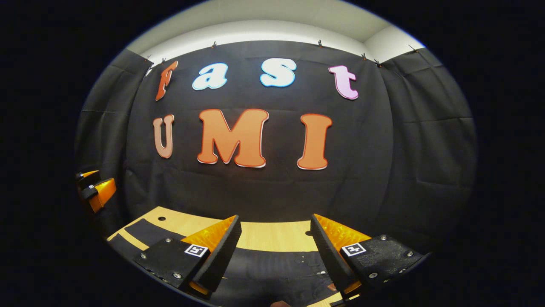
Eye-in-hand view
the point at 349,224 depth value	69.4 centimeters
the point at 305,172 camera range	65.5 centimeters
distance camera to the point at 157,132	63.5 centimeters
